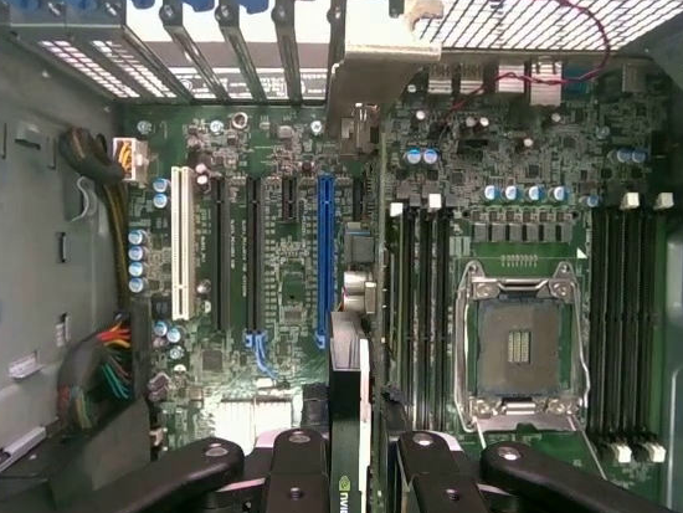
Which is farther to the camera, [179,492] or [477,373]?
[477,373]

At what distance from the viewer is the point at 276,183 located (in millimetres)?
285

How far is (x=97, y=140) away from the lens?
26.1cm

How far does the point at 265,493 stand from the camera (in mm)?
84

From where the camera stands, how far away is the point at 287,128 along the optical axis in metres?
0.284

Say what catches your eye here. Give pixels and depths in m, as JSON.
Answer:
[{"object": "gpu", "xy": [348, 379], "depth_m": 0.132}]

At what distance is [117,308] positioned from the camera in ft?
0.923

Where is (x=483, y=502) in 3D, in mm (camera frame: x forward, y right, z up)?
(82, 24, -41)

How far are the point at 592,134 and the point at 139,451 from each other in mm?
315

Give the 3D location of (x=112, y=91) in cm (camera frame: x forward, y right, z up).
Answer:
(25.3, -12.2, 8.8)

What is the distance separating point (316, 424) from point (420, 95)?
0.216 metres

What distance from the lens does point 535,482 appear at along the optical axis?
91mm

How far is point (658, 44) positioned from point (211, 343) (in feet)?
0.925

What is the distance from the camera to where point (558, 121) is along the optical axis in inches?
11.16

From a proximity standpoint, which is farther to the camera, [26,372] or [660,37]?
[660,37]

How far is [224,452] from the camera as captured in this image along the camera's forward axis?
0.319 ft

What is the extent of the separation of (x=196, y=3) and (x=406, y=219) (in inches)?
6.30

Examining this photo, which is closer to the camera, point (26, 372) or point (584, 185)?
point (26, 372)
